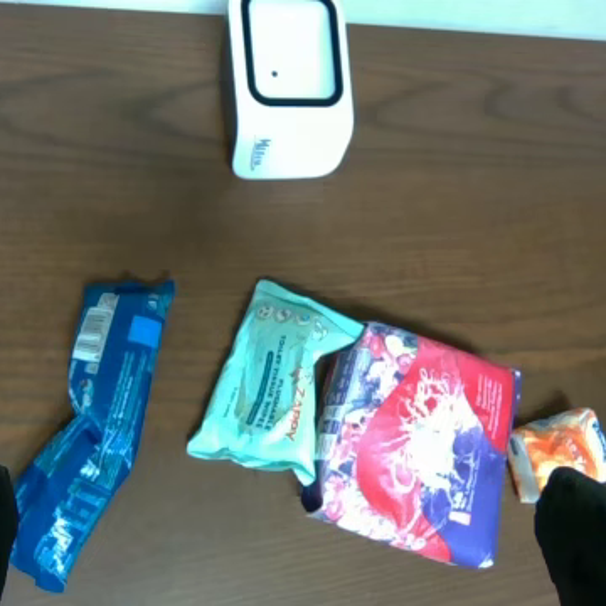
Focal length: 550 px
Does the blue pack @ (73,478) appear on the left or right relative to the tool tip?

left

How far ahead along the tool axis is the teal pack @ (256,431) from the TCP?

19.6 centimetres

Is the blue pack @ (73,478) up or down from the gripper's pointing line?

down

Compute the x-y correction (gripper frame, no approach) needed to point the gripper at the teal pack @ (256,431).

left 1.0 centimetres, then down 14.6 centimetres

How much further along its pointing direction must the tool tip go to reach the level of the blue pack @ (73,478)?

15.8 centimetres

